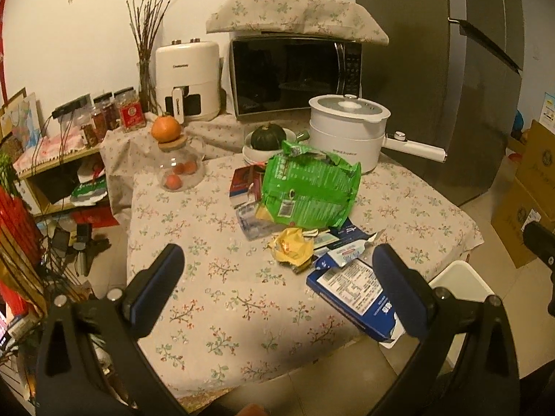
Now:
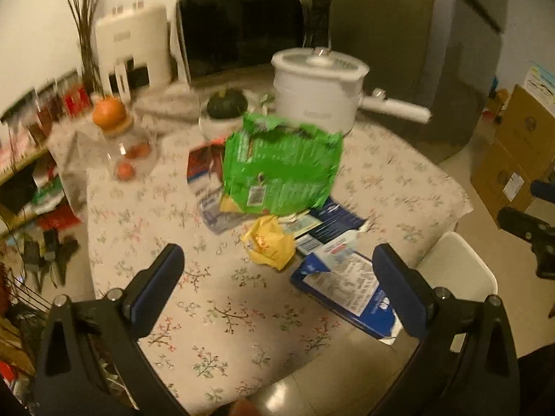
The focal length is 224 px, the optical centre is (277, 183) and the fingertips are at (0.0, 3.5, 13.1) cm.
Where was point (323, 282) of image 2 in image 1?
[334, 284]
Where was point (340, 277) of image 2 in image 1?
[349, 281]
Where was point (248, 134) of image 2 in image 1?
[285, 156]
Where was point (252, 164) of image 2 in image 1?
[286, 182]
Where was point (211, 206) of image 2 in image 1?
[248, 215]
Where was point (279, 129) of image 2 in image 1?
[309, 155]
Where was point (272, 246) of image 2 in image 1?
[295, 251]
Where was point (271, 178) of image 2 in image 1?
[300, 195]
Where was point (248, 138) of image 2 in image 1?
[285, 160]
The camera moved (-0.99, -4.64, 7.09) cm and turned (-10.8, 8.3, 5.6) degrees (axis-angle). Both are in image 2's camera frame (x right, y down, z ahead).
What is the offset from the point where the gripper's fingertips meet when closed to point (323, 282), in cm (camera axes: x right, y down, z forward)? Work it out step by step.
Same point in image 1: (334, 284)
Lens distortion: noticeable, but triangulation still works here
Corrected for the turn = (334, 284) rotated by (10.8, -8.3, -5.6) degrees = (305, 231)
Disparity in y = 231 - 282 = -51 px
Pixels from centre = 231 - 183 = 48 px
Depth = (focal length × move down - pixels from centre × move ahead) / disparity = (224 × (-4.64) - 48 × 7.09) / (-51) = (-1039.36 - 340.32) / (-51) = -1379.68 / (-51) = 27.1 cm
Right of the camera ≈ 6.1 cm
Down from the camera ≈ 13.0 cm
From the fingertips = (right, down, depth) - fingertips = (6.1, 13.0, 27.1) - (0.0, 3.5, 13.1) = (6.1, 9.5, 14.0) cm
Would closing now pinch that exact spot? no
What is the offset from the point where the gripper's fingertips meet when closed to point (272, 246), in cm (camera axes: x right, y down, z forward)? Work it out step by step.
Same point in image 1: (295, 251)
Lens distortion: small
Corrected for the turn = (295, 251) rotated by (10.8, -8.3, -5.6) degrees = (267, 206)
Disparity in y = 206 - 246 = -40 px
Pixels from centre = 206 - 183 = 23 px
Depth = (focal length × move down - pixels from centre × move ahead) / disparity = (224 × (-4.64) - 23 × 7.09) / (-40) = (-1039.36 - 163.07) / (-40) = -1202.43 / (-40) = 30.1 cm
Right of the camera ≈ -0.6 cm
Down from the camera ≈ 8.6 cm
From the fingertips = (right, down, depth) - fingertips = (-0.6, 8.6, 30.1) - (0.0, 3.5, 13.1) = (-0.6, 5.1, 17.0) cm
Would closing now pinch that exact spot? no
